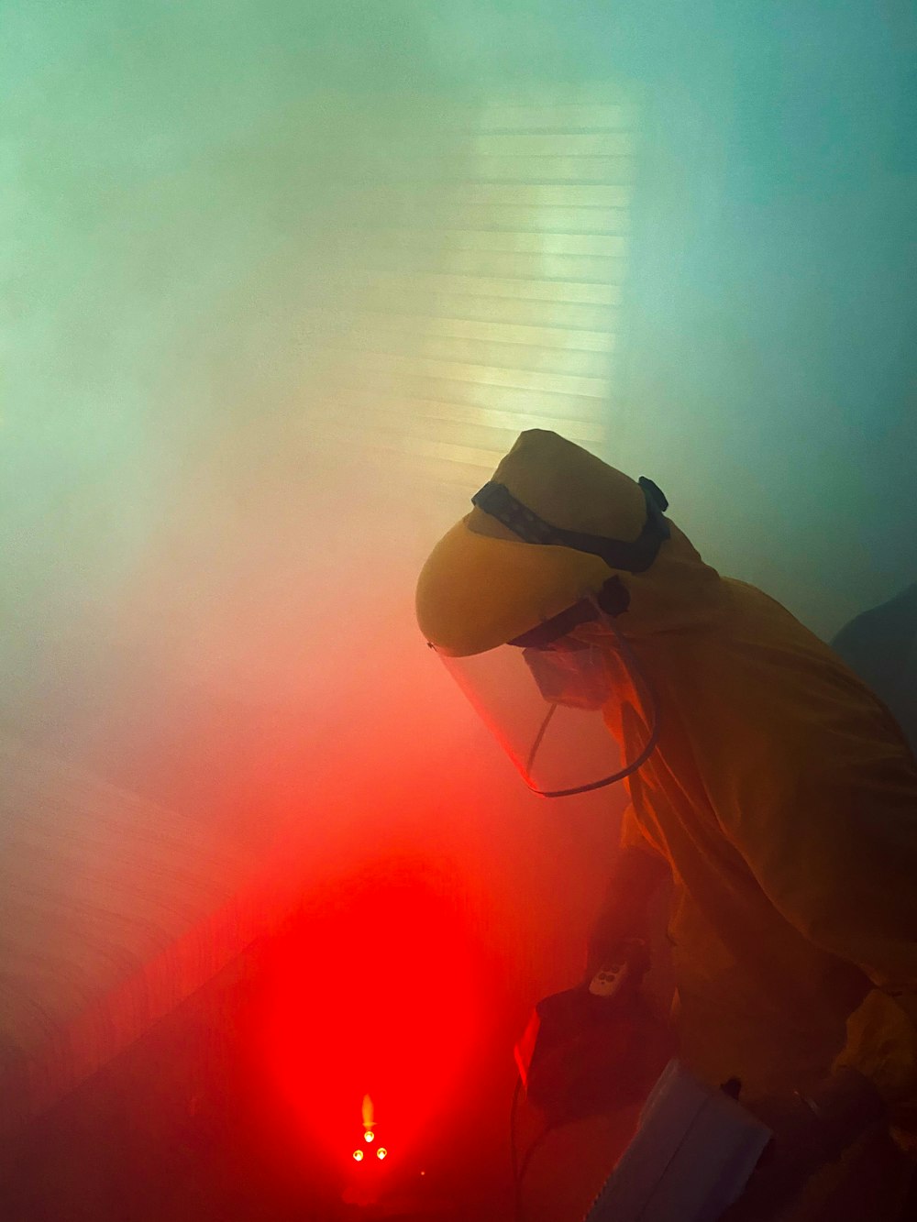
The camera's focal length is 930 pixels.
For a two-finger grasp, how wide is the clear face shield? Answer in a sentence. Answer: From the image, the width of the clear face shield is estimated at 27.0 centimetres.
What's the as-the-crow-flies distance from the clear face shield at (x=565, y=703) to the black elastic strap at (x=579, y=539)? Answer in a sentence. Answer: In the real scene, the clear face shield at (x=565, y=703) and the black elastic strap at (x=579, y=539) are separated by 23.3 centimetres, point to point.
Order the protective suit hood and the clear face shield by distance to the camera: which is closest? Answer in a sentence. Answer: Of the two, the protective suit hood and the clear face shield, the one nearest the camera is the protective suit hood.
